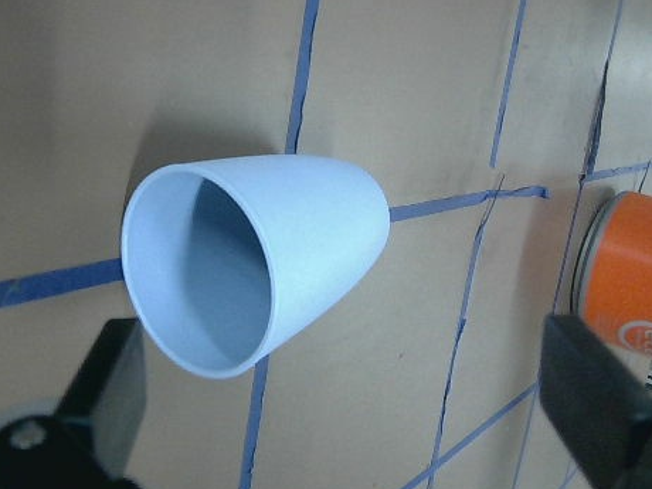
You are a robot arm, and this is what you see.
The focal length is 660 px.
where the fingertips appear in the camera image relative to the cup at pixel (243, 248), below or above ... below
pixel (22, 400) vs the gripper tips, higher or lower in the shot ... lower
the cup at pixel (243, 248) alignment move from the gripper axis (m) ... left by 0.04, down by 0.03
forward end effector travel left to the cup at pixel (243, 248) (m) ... 0.14
